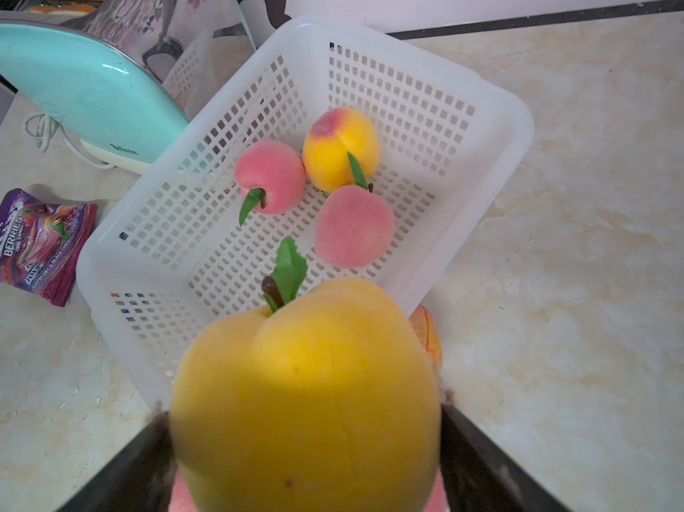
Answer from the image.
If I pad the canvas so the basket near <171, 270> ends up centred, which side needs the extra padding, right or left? Left
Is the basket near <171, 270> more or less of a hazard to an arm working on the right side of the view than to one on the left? Less
